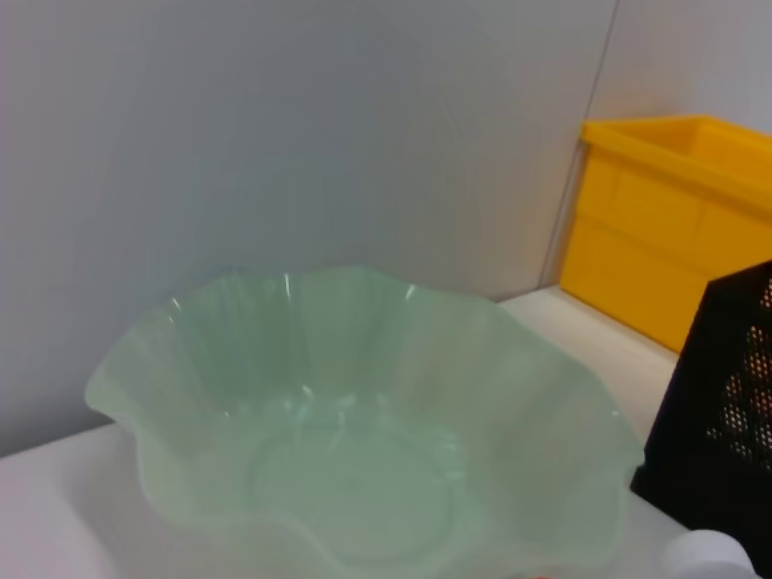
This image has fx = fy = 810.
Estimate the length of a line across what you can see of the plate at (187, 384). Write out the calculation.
Real span ≈ 21.1 cm
Edge pixels: (126, 336), (617, 513)
Span in the image = √((617 − 126)² + (513 − 336)²) = 522 px
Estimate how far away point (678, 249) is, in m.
0.495
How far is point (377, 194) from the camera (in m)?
0.436
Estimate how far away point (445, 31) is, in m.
0.415
